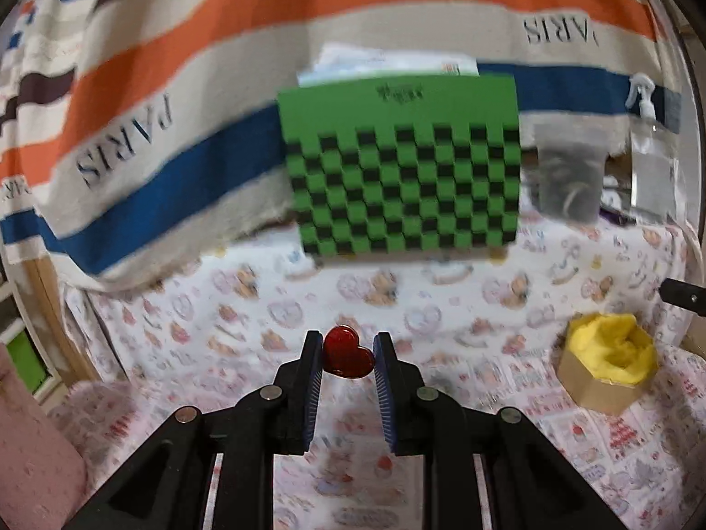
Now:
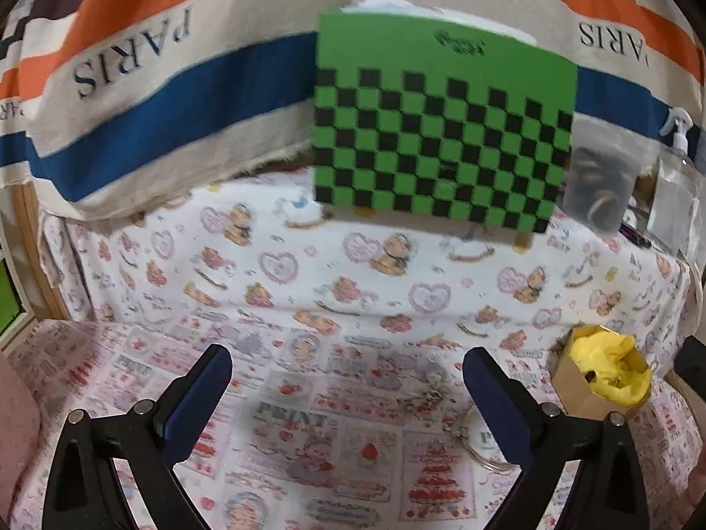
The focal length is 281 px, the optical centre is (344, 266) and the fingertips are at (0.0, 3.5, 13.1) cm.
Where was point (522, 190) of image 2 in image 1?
[483, 209]
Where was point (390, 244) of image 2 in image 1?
[377, 280]
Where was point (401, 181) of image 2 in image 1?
[373, 228]
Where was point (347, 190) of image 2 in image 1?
[330, 243]
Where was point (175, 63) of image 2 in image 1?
[165, 149]
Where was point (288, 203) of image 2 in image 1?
[284, 259]
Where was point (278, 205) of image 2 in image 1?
[276, 261]
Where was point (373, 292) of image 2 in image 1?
[372, 324]
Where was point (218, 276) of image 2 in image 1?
[235, 329]
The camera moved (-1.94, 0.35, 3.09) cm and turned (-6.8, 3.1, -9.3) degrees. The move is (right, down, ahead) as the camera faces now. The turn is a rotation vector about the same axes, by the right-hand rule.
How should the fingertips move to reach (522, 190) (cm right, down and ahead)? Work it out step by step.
Match in image 1: (483, 209)
Lens distortion: too large to triangulate
Estimated depth ≈ 15.5 cm
Right of the camera ≈ 11.9 cm
Down from the camera ≈ -5.1 cm
Offset = (right, down, depth) − fingertips = (11.9, -5.1, 15.5) − (0.0, 3.5, 13.1) = (11.9, -8.6, 2.4) cm
Between the fingers? no
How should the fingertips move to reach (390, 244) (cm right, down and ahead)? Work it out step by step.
Match in image 1: (377, 280)
Lens distortion: small
Corrected for the turn = (377, 280) rotated by (6.8, -3.1, 9.3) degrees = (362, 251)
Parallax in x = 362 − 390 = -28 px
Pixels from centre = 362 − 344 = 18 px
Depth = (focal length × move right − pixels from centre × move ahead) / parallax = (281 × (-1.94) − 18 × 3.09) / (-28) = (-545.14 − 55.62) / (-28) = -600.76 / (-28) = 21.5 cm
Right of the camera = (x − centre x) × depth / focal length = (390 − 344) × 21.5 / 281 = 3.5 cm
Down from the camera = (y − centre y) × depth / focal length = (244 − 266) × 21.5 / 281 = -1.7 cm
Offset = (right, down, depth) − fingertips = (3.5, -1.7, 21.5) − (0.0, 3.5, 13.1) = (3.5, -5.2, 8.4) cm
Between the fingers? no
